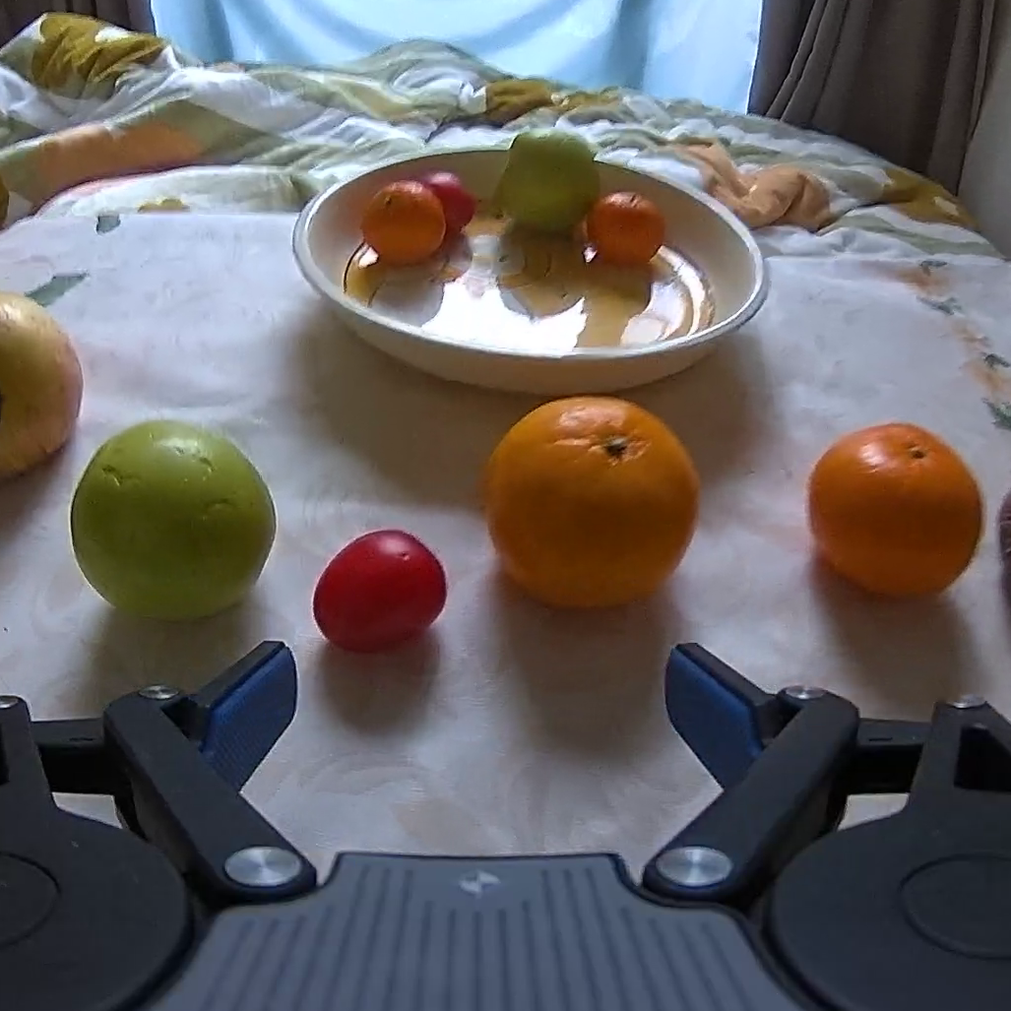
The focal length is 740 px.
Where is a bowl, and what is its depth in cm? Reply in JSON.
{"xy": [512, 308], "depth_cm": 29.2}
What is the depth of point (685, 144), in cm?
89.2
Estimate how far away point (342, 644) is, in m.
0.179
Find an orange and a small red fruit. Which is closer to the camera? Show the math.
Orange: at (589, 485), depth ≈ 17.2 cm
Small red fruit: at (452, 192), depth ≈ 32.0 cm
Compare the depths: 17.2 < 32.0
Closer to the camera: orange
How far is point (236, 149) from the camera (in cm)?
83.4
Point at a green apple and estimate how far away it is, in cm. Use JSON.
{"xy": [172, 512], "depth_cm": 16.2}
